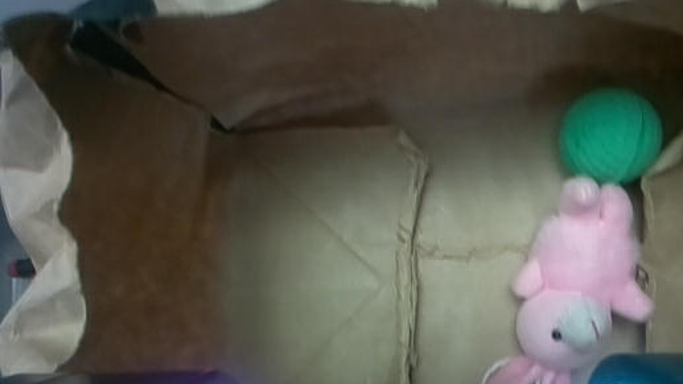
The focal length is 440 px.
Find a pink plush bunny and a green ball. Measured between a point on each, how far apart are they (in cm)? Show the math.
Pink plush bunny: pixel (576, 297), depth ≈ 16.4 cm
Green ball: pixel (608, 135), depth ≈ 16.5 cm
Difference in the image plane ≈ 6.4 cm
Depth difference = 16.5 − 16.4 = 0.1 cm
Total distance = √(difference in the image plane² + depth difference²) = √(6.4² + 0.1²) = 6.4 cm
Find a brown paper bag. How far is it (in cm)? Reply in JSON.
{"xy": [317, 279], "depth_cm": 20.0}
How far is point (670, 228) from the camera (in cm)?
18.6
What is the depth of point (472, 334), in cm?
19.3
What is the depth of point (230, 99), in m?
0.177
